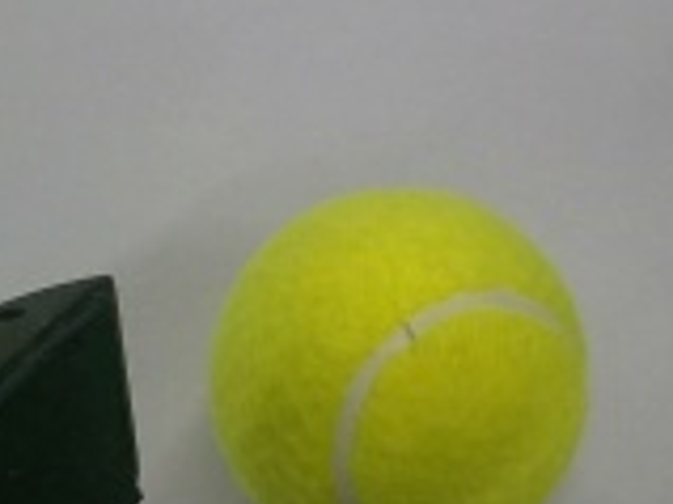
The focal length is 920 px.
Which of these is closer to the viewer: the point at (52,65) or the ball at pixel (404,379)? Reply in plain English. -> From the camera's viewpoint, the closer of the point at (52,65) and the ball at pixel (404,379) is the ball at pixel (404,379).
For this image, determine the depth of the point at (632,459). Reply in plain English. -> The camera sees the point at (632,459) at a depth of 20.0 cm.
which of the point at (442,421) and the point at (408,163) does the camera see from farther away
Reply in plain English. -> Ranking the point at (442,421) and the point at (408,163) by depth, the farther comes out as the point at (408,163).
